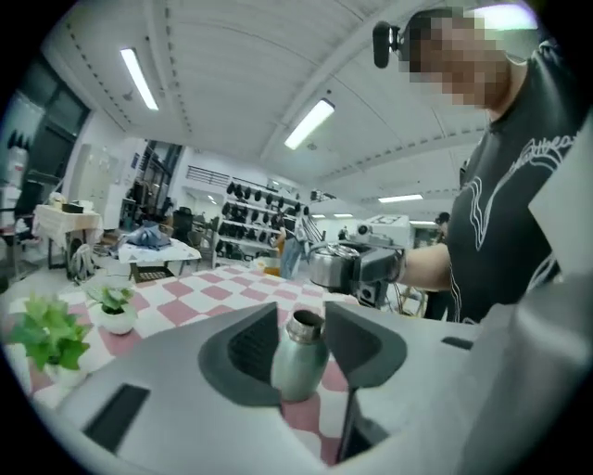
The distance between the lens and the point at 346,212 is 4.92 m.
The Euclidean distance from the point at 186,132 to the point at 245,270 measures 3.72 m.
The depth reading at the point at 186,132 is 2.21 m.
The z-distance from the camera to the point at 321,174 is 3.85 m.
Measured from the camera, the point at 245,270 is 0.62 m away.
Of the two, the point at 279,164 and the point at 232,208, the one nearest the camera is the point at 232,208.
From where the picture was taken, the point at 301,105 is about 1.49 m away.
